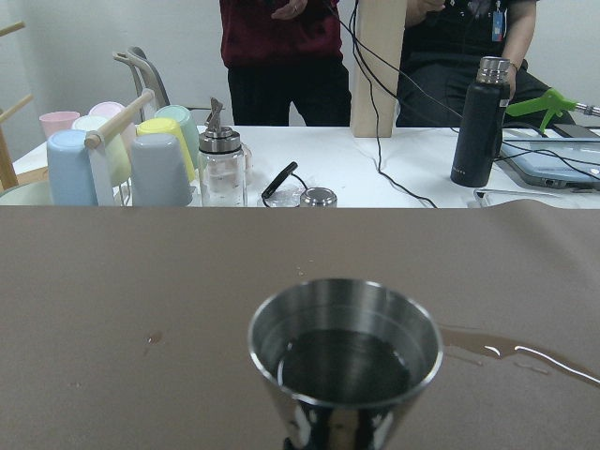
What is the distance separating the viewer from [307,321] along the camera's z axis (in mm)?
206

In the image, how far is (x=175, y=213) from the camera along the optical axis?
48.3 centimetres

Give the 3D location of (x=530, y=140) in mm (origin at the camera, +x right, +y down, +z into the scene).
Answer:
(516, -197, 979)

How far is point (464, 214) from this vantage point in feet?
1.630

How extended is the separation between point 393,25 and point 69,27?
5.765 feet

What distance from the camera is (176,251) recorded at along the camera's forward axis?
415 mm

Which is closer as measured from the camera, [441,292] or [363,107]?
[441,292]

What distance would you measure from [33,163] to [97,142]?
19.25 inches

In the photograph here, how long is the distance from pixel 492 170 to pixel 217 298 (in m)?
0.744

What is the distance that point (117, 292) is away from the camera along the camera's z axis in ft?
1.180

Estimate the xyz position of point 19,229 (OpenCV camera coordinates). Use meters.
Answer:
(-0.288, 0.002, 0.445)

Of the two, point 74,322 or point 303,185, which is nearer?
point 74,322

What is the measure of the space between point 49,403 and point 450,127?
1125mm

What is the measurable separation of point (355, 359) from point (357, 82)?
925mm

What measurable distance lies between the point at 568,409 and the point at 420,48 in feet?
4.448

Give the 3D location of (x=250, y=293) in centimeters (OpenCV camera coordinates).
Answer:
(-4.1, 5.5, 36.3)

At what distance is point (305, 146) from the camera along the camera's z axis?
101.2 cm

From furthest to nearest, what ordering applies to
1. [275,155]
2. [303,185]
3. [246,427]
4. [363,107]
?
[363,107] → [275,155] → [303,185] → [246,427]

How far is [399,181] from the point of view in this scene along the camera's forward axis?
0.843 m

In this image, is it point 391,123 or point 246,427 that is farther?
point 391,123

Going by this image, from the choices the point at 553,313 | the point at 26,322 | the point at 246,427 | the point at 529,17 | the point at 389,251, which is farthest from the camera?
the point at 529,17

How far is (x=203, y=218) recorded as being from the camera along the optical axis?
474mm

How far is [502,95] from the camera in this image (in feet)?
2.423
